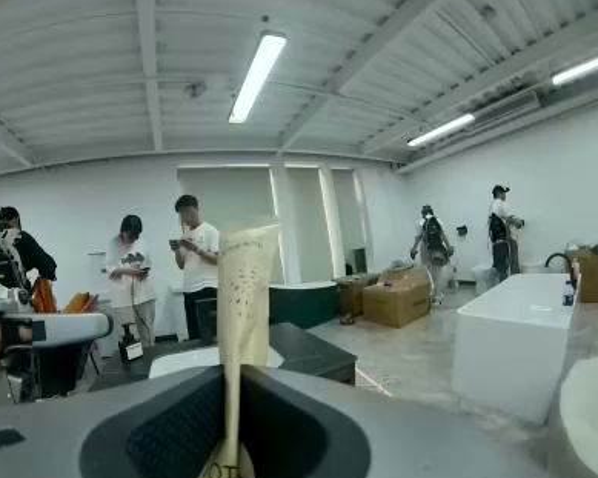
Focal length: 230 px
Query: What's the straight distance from the spot at pixel (397,278) over to the spot at pixel (228,189) in feet? A rough figure will do.
Result: 10 ft.
Query: How far is the spot at pixel (406,116) away from the spot at pixel (42,85) in feet? A rough figure will do.
Result: 15 ft.
Query: How far does the camera sit from the spot at pixel (100,54) in feet? A rough figure will do.
Result: 4 ft.
Query: Does the spot at pixel (262,209) appear deeper in the image than the spot at pixel (42,85)? Return a boolean.
Result: True
Query: please estimate depth for the spot at pixel (228,189)
(in feet) A rough figure will do.
Result: 12 ft.
Query: For this image, determine the depth of the spot at pixel (289,137). (in feet) A rough figure will do.
Result: 12 ft.
